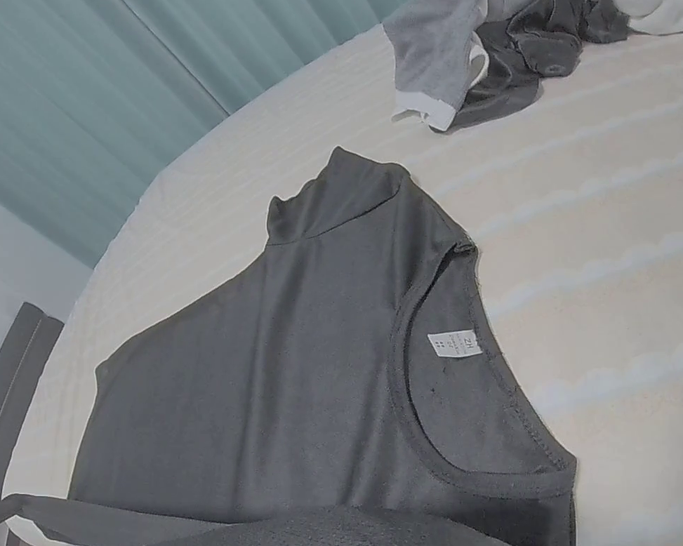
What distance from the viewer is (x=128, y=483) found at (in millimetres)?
332

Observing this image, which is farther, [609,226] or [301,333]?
[301,333]

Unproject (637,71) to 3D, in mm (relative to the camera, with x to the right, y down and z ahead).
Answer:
(310, -246, 317)

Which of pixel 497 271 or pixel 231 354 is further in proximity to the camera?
pixel 231 354

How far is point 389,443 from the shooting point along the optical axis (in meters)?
0.20

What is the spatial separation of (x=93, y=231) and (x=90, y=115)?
0.84 meters

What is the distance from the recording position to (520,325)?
0.688 ft

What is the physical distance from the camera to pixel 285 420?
0.858 feet

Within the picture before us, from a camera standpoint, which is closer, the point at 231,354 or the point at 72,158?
the point at 231,354

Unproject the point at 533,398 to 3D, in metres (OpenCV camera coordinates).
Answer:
(0.106, 0.065, 0.175)

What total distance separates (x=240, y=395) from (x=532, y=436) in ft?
0.81

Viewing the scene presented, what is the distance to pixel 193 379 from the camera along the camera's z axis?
1.227 feet

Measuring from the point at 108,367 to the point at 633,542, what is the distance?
690 mm

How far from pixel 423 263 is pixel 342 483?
6.94 inches

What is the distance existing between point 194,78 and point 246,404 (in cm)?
176.6

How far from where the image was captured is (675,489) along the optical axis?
10.5 centimetres

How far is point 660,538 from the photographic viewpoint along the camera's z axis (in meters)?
0.10

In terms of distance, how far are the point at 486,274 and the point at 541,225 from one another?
5.8 centimetres

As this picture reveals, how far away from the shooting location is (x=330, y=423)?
0.24m

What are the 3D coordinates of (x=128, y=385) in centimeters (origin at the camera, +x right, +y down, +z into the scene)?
(-31.0, 14.5, 46.9)

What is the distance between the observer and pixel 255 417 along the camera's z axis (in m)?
0.28

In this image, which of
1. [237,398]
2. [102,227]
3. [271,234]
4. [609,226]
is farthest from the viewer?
[102,227]

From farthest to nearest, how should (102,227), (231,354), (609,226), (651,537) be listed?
(102,227) > (231,354) > (609,226) > (651,537)
